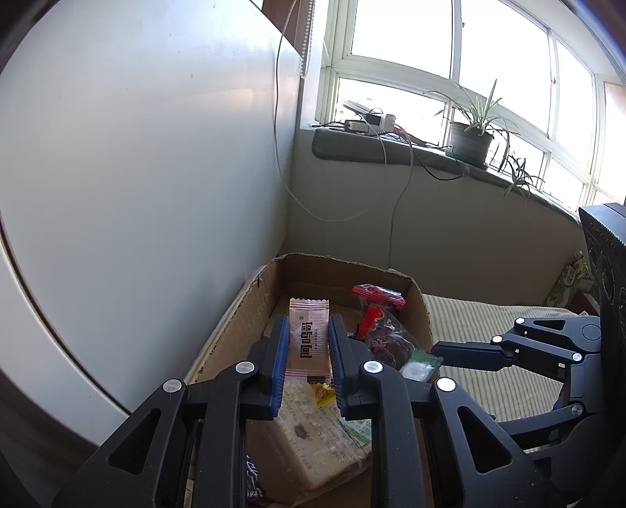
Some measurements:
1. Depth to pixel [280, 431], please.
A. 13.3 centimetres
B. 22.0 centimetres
A. 13.3 centimetres
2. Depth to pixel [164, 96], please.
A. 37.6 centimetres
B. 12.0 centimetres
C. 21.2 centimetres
B. 12.0 centimetres
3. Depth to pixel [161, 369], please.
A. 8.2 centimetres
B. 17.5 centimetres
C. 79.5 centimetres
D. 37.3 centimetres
B. 17.5 centimetres
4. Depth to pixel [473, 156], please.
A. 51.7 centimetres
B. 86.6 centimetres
A. 51.7 centimetres
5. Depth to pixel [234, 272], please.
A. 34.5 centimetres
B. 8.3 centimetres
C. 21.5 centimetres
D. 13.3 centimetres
A. 34.5 centimetres
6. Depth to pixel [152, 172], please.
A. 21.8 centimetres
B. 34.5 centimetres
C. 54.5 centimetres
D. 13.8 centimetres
D. 13.8 centimetres
